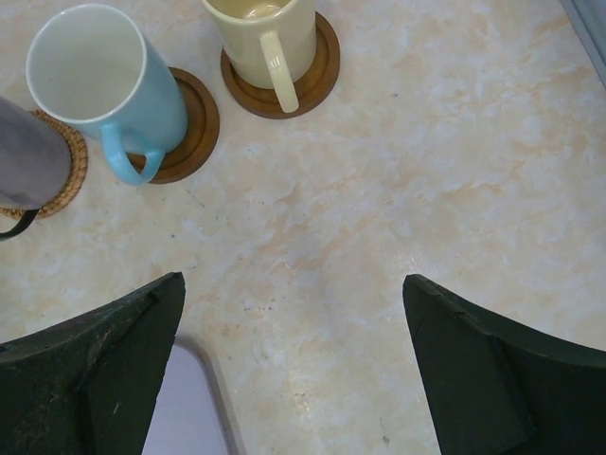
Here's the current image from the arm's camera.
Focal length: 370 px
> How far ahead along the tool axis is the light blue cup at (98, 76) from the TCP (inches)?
Approximately 7.7 inches.
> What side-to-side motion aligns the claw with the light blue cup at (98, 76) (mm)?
156 millimeters left.
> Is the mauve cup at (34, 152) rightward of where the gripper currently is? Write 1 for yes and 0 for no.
0
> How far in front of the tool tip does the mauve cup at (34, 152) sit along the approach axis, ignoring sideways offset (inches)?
Approximately 6.1 inches.
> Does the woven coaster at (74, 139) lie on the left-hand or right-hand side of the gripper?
Left.
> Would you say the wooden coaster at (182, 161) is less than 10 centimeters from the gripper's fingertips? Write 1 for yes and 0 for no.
0
